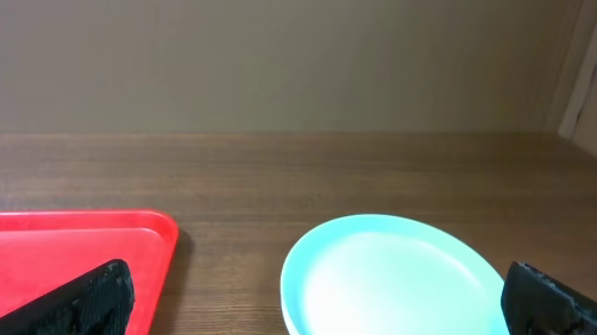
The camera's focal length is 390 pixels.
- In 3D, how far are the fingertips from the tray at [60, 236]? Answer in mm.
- 383 mm
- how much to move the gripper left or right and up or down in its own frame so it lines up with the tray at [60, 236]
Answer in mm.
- left 255 mm, down 174 mm
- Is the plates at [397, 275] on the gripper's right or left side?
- right
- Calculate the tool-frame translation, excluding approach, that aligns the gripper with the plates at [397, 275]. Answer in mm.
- right 70 mm, down 182 mm
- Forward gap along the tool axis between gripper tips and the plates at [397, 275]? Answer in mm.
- 190 mm
